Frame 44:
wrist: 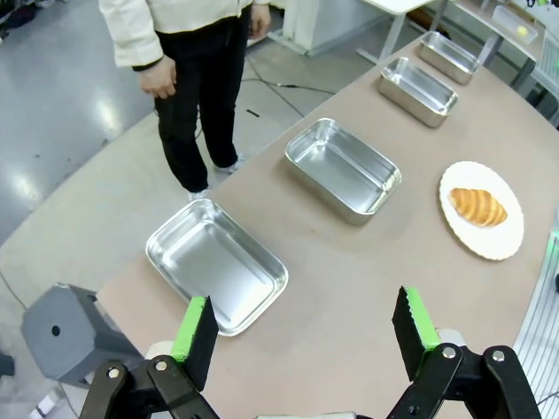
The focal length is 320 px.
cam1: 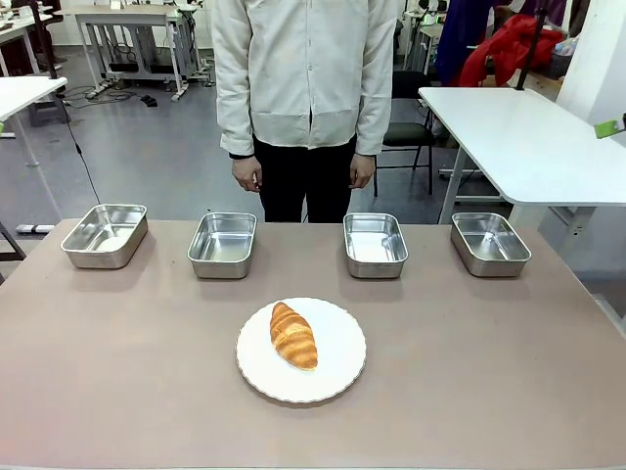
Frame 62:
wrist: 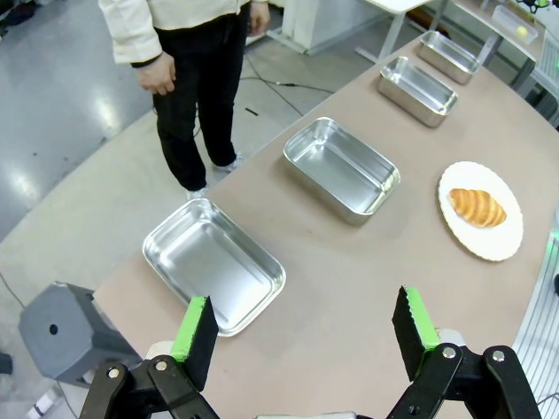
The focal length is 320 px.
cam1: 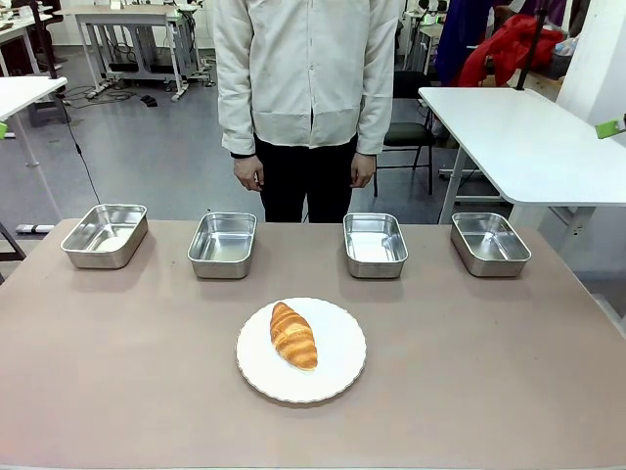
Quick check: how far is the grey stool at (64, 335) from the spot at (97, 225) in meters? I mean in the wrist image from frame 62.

0.916

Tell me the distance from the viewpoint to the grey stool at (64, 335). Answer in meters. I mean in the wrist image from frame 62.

0.527

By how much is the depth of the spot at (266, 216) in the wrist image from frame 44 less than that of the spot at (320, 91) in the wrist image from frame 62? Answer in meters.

1.456

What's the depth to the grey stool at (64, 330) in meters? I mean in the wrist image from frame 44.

0.534

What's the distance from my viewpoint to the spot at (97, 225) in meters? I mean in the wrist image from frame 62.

1.331

